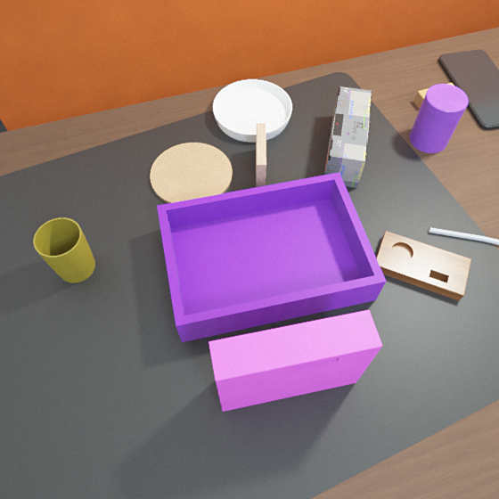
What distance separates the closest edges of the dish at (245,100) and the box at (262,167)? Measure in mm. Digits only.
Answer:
10
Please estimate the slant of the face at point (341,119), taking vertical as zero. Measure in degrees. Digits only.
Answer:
90
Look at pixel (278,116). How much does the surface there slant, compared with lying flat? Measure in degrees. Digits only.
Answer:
0
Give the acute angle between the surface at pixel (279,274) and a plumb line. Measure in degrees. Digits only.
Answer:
90
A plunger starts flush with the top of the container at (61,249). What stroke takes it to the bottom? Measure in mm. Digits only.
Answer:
54
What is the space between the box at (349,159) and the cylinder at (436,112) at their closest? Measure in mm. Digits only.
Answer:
57
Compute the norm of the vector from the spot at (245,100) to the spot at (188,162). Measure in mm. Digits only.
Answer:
127
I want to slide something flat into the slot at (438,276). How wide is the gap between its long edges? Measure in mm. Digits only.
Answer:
10
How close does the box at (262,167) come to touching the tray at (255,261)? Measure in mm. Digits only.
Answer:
26
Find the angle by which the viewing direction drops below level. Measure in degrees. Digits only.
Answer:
59
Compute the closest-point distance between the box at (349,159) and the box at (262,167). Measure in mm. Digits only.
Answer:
67
